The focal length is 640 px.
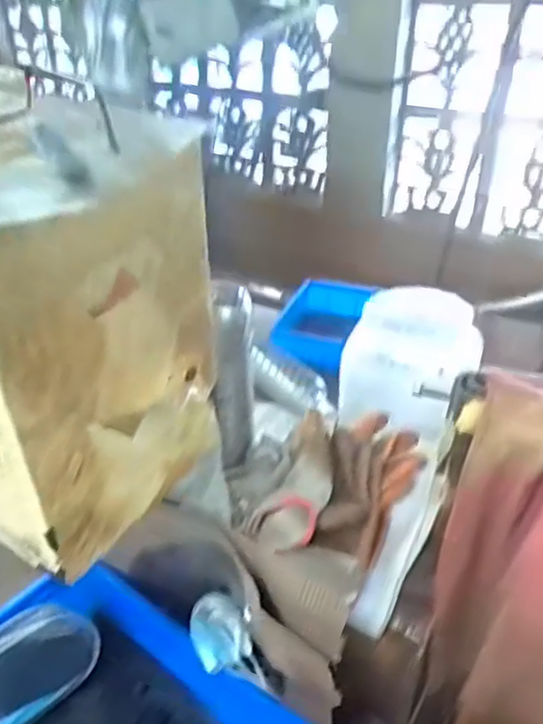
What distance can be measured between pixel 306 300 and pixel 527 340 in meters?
1.556

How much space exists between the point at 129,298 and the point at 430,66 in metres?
2.391

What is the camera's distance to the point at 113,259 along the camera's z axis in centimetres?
40.1

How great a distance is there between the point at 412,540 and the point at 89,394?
38.8cm

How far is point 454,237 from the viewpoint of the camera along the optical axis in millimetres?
2726

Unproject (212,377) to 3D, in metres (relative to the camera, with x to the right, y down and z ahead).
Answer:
(-0.055, 0.014, 0.556)

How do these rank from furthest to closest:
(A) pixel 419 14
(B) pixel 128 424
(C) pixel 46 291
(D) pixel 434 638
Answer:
(A) pixel 419 14 > (D) pixel 434 638 > (B) pixel 128 424 > (C) pixel 46 291

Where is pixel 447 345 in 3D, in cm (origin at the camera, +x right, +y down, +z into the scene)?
(21.0, -2.0, 81.3)

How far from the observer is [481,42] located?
7.821ft

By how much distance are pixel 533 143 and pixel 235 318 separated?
7.126 ft

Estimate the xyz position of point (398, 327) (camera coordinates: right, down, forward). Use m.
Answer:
(0.152, -0.042, 0.813)

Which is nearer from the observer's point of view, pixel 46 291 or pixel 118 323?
pixel 46 291

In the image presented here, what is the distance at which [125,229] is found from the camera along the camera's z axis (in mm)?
403

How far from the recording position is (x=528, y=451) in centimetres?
53.1

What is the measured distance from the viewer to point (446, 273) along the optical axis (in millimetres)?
2753

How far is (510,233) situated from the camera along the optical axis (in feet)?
8.514

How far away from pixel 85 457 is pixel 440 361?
19.80 inches

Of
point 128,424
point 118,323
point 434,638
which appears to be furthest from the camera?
point 434,638

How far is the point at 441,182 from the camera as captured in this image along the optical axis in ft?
8.696

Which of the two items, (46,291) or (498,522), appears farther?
(498,522)

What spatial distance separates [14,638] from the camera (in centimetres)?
72.9

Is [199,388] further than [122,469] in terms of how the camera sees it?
Yes

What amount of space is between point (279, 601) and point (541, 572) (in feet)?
0.750
